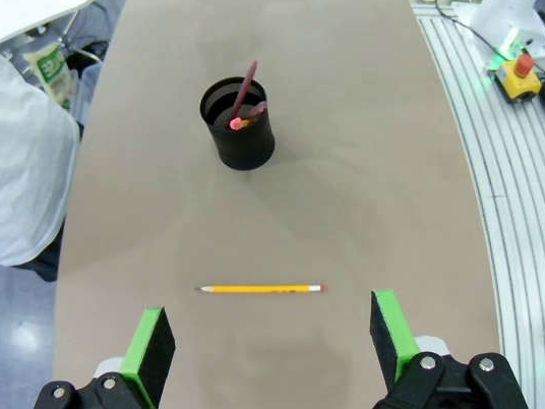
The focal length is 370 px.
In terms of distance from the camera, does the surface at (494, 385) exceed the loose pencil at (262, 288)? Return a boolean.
false
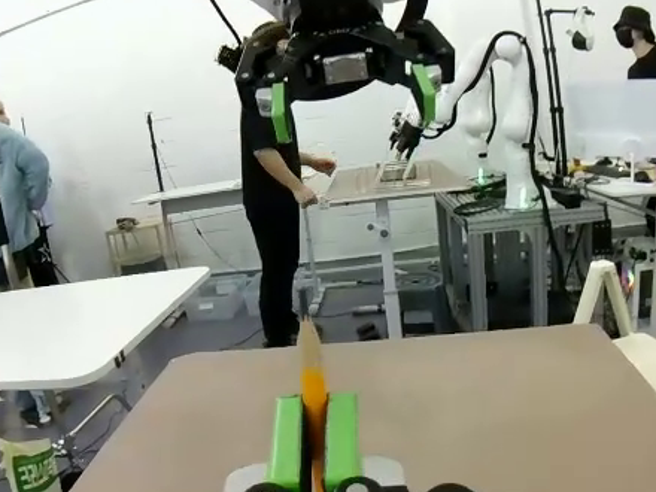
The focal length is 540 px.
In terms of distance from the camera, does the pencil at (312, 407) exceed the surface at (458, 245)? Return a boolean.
false
